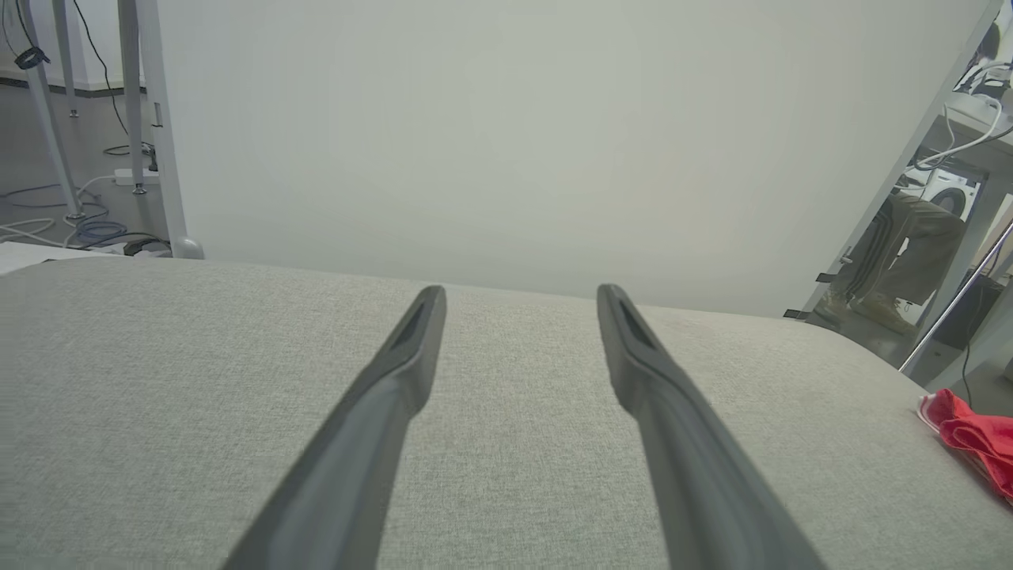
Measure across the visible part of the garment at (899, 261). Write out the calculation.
True span ≈ 42.1 cm
Edge pixels: (881, 292), (933, 204)
Apparent span = √((933 − 881)² + (292 − 204)²) = 102 px
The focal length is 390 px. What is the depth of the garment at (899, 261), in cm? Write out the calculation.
Distance = focal length × true span / apparent span = 390 × 42.1 / 102 = 161.0 cm
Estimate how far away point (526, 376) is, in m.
0.33
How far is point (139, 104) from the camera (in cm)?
113.4
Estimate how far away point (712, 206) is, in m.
0.68
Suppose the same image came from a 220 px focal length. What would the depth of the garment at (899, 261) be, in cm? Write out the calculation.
Distance = focal length × true span / apparent span = 220 × 42.1 / 102 = 90.8 cm
